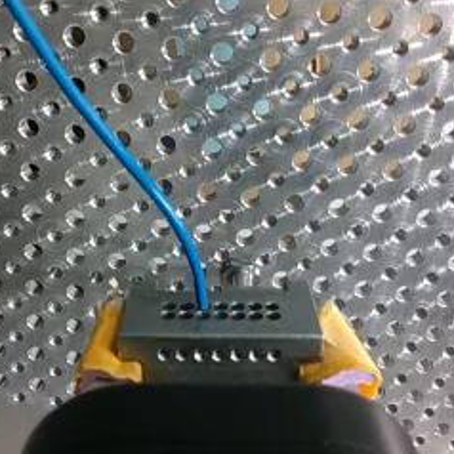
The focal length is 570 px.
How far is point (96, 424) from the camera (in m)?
0.083
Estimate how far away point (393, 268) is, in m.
0.275
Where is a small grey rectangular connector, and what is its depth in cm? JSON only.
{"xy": [245, 342], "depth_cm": 12.4}
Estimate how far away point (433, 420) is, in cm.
31.3
